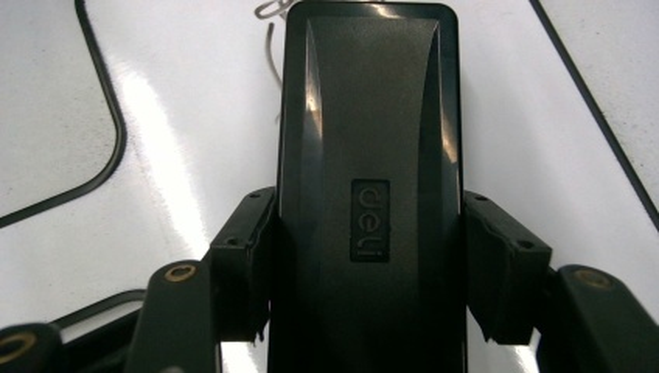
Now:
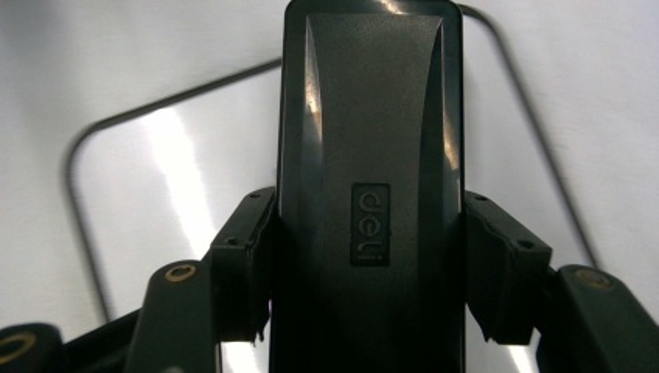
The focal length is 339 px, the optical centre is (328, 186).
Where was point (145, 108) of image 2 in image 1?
out of view
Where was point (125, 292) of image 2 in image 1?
[136, 102]
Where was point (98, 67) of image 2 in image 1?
out of view
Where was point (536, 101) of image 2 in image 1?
out of view
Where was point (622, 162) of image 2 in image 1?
out of view
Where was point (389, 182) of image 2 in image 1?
moved
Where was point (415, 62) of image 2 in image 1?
moved
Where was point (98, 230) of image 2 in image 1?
[110, 51]
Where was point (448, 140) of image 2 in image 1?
moved
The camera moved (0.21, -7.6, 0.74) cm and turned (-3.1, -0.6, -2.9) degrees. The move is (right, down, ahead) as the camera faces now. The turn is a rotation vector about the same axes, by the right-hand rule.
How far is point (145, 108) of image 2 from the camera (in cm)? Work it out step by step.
In image 1: out of view, so can't triangulate
Depth ≈ 12.0 cm
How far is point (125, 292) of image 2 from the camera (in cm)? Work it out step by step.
In image 1: (136, 102)
Lens distortion: small
With the camera's turn undone = (136, 102) rotated by (3.1, 0.6, 2.9) degrees = (143, 73)
Shift in y = 73 − 292 = -219 px
Pixels from centre = 73 − 186 = -113 px
Depth = (focal length × move down − pixels from centre × move ahead) ÷ shift = (339 × (-7.6) − (-113) × 0.74) ÷ (-219) = (-2576.4 − (-83.62)) ÷ (-219) = -2492.78 ÷ (-219) = 11.4 cm
